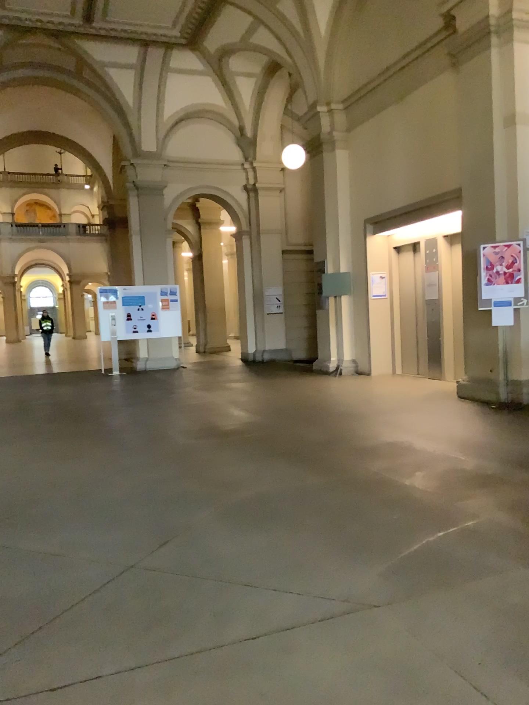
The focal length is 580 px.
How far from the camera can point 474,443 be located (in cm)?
464

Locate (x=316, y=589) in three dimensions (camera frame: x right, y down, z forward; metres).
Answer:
(0.22, 1.00, 2.38)

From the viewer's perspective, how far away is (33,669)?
192 cm

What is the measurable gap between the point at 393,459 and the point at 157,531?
1.95 metres

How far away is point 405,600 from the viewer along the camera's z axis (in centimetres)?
225

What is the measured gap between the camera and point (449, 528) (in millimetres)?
2932

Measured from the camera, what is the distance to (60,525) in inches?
128

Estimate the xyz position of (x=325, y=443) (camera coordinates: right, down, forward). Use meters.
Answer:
(0.52, 0.83, 4.94)

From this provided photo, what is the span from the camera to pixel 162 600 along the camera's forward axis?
2.34 m

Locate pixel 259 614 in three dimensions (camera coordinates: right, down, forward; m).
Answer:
(-0.02, 1.01, 2.20)

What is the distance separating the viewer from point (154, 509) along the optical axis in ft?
11.4

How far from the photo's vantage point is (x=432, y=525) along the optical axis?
298 centimetres

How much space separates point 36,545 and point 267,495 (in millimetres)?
1362

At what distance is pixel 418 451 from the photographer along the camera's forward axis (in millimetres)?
4496

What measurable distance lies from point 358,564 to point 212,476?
1734 millimetres

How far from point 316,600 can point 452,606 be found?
507 mm
